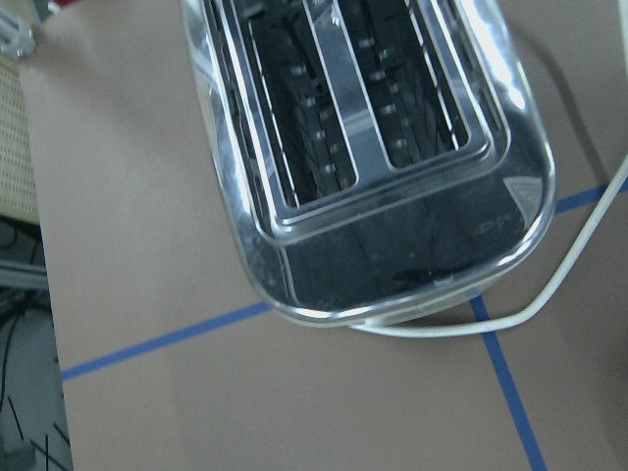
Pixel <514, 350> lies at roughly 13.6 inches from the camera.
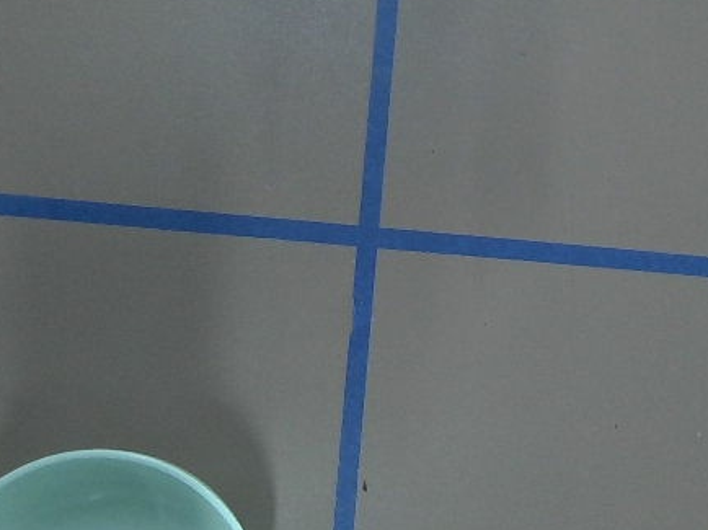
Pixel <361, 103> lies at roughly 14.5 inches from the camera.
